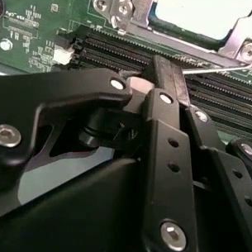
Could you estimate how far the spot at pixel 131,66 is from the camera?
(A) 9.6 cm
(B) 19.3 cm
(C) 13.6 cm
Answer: B
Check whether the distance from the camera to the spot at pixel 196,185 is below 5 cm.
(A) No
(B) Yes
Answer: A
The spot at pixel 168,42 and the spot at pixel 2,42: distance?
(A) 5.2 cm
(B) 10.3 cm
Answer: B
